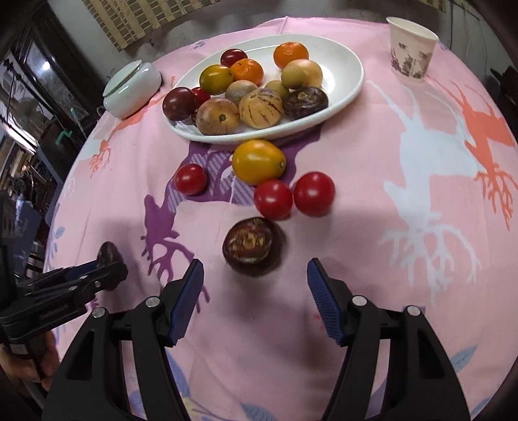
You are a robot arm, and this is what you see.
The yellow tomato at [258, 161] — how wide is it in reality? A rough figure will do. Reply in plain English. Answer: To fit around the yellow tomato at [258, 161], the fingers should spread 4 cm.
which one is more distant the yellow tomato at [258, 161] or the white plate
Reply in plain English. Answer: When the yellow tomato at [258, 161] and the white plate are compared by camera distance, the farther is the white plate.
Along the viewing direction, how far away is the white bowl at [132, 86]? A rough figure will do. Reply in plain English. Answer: The camera sees the white bowl at [132, 86] at a depth of 27 cm.
